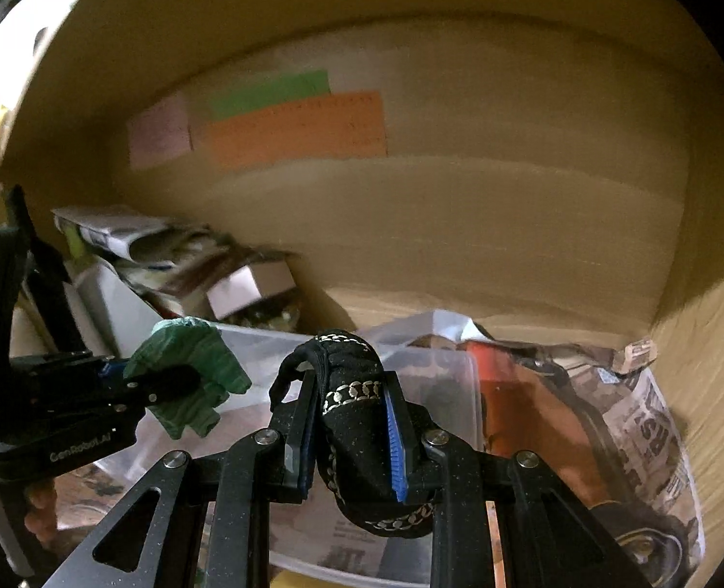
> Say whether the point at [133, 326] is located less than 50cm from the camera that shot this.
yes
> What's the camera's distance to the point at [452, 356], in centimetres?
20.6
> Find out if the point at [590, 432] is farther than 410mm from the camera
no
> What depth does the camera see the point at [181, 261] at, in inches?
10.7
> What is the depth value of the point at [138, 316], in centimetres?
26.0
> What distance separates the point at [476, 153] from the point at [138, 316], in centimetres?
37.3
